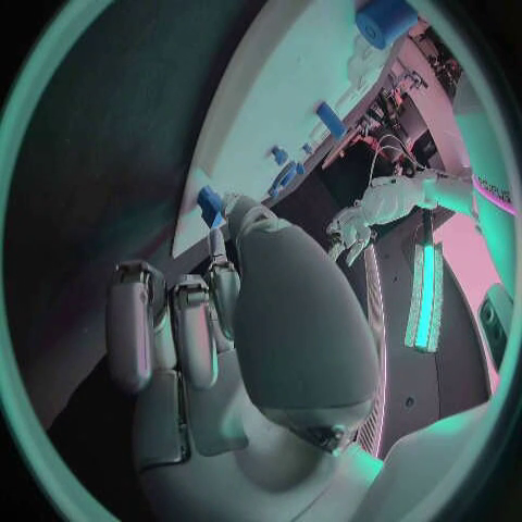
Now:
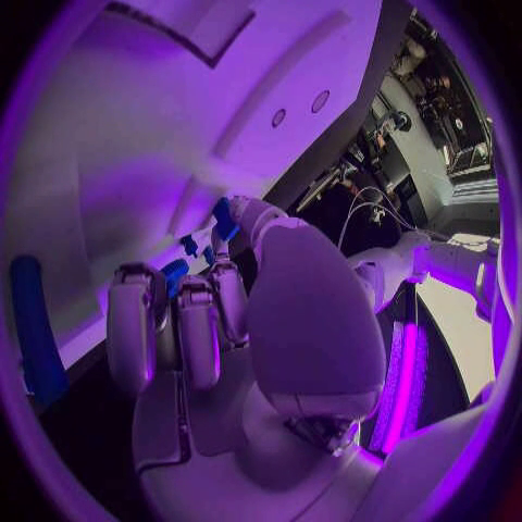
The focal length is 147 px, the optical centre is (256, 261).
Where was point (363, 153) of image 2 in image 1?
[383, 110]
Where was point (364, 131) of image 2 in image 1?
[382, 90]
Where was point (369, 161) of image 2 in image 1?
[388, 117]
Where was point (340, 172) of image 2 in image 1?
[362, 128]
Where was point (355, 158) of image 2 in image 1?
[376, 113]
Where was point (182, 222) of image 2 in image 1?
[317, 131]
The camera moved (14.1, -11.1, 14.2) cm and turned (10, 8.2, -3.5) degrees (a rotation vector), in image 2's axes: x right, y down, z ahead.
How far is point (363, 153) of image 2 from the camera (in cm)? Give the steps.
Same point in image 1: (383, 110)
Lens distortion: too large to triangulate
Depth ~ 39.4 cm
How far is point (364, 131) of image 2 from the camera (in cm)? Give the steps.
Same point in image 1: (382, 90)
Lens distortion: too large to triangulate
Depth ~ 34.0 cm
